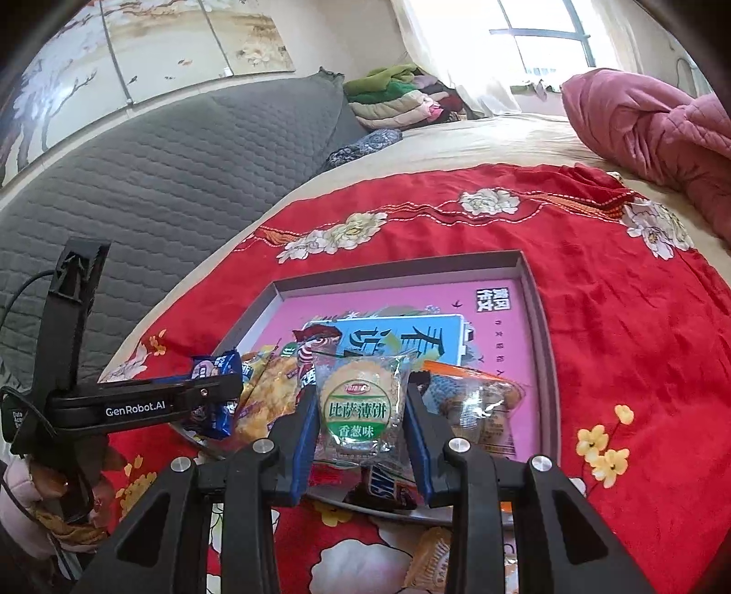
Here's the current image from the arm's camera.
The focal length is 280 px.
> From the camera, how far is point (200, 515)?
Somewhere near 5.4 cm.
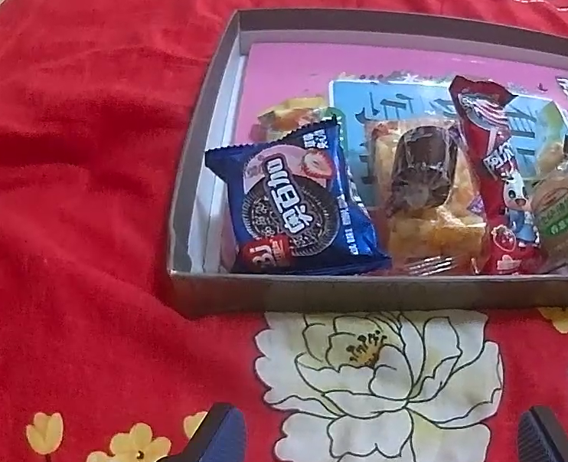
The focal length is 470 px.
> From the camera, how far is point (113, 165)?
Somewhere near 26.8 cm.
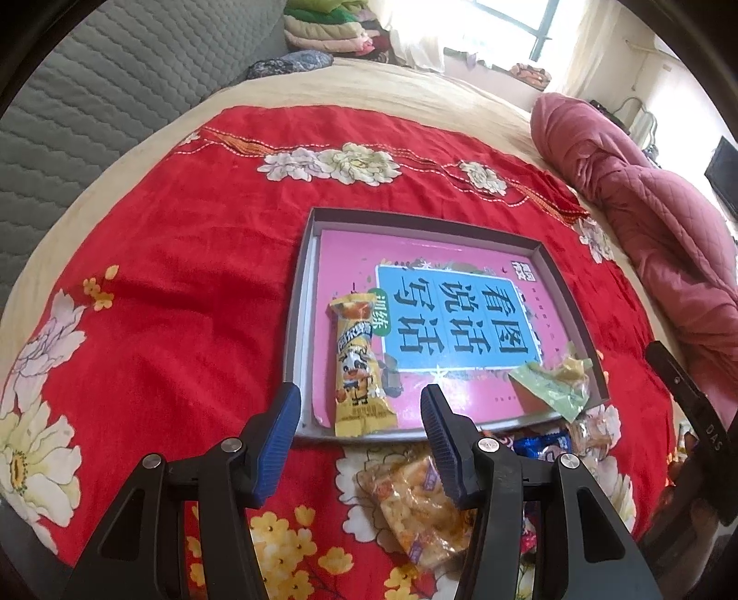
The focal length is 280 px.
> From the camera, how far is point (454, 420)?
Somewhere near 9.0 cm.
